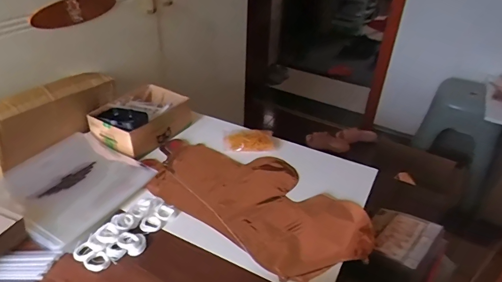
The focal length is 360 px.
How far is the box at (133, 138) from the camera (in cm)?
79.4
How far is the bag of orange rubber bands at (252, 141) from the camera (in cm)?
79.5
